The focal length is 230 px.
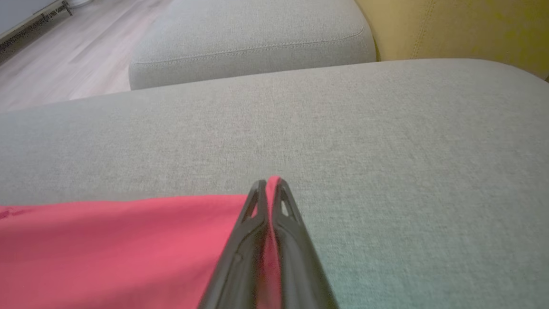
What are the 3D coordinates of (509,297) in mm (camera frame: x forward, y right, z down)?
(128, 137, 83)

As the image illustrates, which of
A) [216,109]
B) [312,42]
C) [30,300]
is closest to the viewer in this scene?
[30,300]

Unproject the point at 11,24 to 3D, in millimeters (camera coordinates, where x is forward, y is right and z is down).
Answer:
(1719, -2087, -1046)

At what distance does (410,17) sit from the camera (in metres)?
0.41

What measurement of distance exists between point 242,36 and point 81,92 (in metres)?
1.13

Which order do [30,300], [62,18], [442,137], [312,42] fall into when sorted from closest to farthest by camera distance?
1. [30,300]
2. [442,137]
3. [312,42]
4. [62,18]

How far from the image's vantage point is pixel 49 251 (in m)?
0.14

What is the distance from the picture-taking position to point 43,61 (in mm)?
1557

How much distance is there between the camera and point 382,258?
0.485ft

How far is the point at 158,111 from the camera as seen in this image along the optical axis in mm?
289

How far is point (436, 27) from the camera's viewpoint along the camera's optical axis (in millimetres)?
389

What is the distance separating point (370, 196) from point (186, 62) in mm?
466

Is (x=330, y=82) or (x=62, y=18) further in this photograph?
(x=62, y=18)

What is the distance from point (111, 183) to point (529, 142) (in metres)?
0.38

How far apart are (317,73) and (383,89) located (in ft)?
0.29

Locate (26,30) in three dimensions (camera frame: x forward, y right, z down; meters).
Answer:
(2.195, -2.474, -1.252)

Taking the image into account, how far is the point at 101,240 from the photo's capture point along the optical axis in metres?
0.14

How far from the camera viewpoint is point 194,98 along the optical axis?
305mm

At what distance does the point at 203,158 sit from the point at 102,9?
298.1 cm

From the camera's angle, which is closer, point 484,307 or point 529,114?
point 484,307

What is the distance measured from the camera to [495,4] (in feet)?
1.14

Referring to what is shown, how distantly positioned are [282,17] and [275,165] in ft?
1.40

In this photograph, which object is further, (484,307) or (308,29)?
(308,29)
